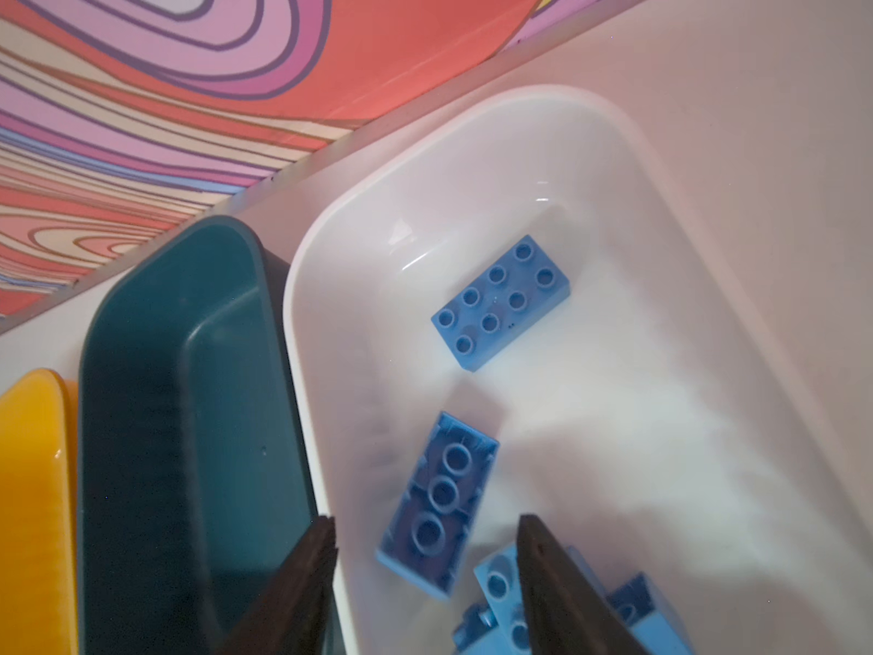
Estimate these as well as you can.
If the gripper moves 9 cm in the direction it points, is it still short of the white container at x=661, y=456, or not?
Nope.
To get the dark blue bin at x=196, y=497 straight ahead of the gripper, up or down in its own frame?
down
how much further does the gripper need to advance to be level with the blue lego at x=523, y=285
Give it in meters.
0.105
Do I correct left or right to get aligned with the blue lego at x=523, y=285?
right
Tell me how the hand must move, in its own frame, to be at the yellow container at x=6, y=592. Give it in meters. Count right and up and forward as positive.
-0.321, -0.216, 0.109
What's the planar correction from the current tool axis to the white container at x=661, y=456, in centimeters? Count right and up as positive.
10.7, -3.1
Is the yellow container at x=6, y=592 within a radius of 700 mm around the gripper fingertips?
Yep.
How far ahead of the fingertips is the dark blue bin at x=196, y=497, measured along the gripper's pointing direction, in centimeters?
12.3
